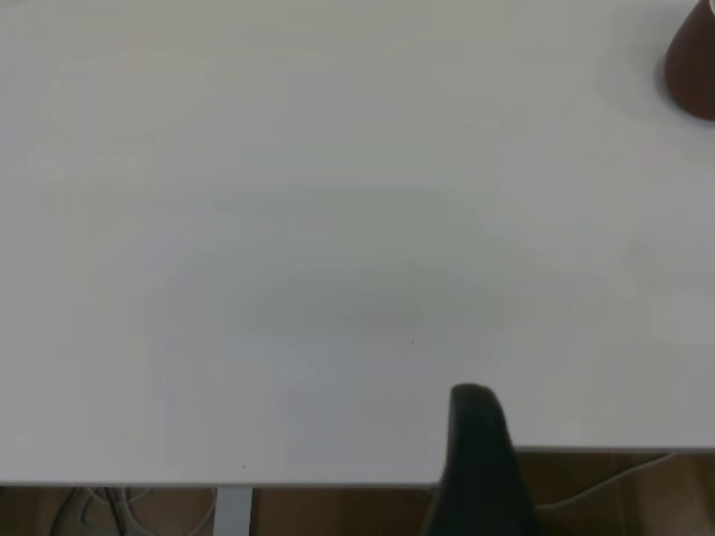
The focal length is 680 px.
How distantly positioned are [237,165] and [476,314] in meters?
0.223

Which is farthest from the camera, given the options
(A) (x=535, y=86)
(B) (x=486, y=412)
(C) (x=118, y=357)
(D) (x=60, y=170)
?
(A) (x=535, y=86)

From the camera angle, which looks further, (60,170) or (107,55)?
(107,55)

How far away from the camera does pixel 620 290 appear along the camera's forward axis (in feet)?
1.655

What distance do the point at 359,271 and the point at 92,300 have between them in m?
0.194

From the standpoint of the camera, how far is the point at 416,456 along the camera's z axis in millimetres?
453

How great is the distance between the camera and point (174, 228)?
525 millimetres

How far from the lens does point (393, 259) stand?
51.4cm

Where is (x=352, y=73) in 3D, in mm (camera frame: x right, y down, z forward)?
(-11, -175, 591)

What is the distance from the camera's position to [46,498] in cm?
112.2

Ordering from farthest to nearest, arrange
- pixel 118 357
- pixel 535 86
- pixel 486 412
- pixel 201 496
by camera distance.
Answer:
pixel 201 496
pixel 535 86
pixel 118 357
pixel 486 412

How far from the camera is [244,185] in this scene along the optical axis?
54.2 cm

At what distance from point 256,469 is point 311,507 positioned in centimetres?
66.5

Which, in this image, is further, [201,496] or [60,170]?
[201,496]

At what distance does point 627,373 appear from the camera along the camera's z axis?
47.7 cm

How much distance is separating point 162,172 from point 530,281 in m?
0.298

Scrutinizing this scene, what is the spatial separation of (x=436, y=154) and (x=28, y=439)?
0.362m

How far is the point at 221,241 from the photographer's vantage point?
520 millimetres

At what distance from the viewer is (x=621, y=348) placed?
1.591 feet

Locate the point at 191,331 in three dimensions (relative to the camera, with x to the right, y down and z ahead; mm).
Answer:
(-124, 39, 489)

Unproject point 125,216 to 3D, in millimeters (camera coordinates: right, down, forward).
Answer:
(-184, -46, 529)

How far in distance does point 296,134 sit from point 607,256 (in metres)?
0.263

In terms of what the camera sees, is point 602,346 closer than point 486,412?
No
